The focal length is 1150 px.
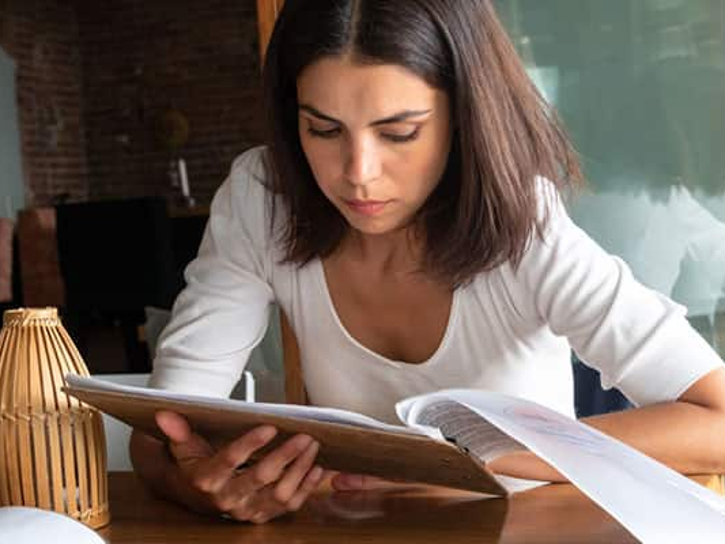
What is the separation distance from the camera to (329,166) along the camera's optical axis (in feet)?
3.68

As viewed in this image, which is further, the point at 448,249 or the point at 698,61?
the point at 698,61

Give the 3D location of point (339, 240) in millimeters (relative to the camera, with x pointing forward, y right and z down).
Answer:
(1299, -26, -36)

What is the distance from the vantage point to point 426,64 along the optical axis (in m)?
1.10

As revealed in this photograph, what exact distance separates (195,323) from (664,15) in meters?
1.22

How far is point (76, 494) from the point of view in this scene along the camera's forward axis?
0.86 meters

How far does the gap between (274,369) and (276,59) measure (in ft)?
4.29

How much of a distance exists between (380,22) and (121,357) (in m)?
5.81

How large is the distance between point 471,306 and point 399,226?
4.8 inches

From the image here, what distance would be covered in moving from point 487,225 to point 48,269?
232 inches

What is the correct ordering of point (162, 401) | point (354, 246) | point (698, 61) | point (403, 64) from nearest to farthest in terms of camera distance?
point (162, 401), point (403, 64), point (354, 246), point (698, 61)

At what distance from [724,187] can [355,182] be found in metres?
1.17

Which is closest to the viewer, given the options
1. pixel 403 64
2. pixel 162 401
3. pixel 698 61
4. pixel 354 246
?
pixel 162 401

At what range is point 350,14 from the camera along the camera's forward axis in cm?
112

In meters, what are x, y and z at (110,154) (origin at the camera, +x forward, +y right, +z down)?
(9.35, -2.04, -0.95)

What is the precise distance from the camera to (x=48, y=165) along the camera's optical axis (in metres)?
9.08

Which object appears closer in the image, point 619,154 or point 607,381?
point 607,381

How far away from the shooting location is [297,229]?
129 centimetres

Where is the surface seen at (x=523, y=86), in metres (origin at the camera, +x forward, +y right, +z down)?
(1.20, 0.17, -0.19)

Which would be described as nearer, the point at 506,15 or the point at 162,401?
the point at 162,401

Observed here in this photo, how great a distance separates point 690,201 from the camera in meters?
2.10

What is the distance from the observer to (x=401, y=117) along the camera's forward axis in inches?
42.4

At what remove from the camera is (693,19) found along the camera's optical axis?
2055 millimetres
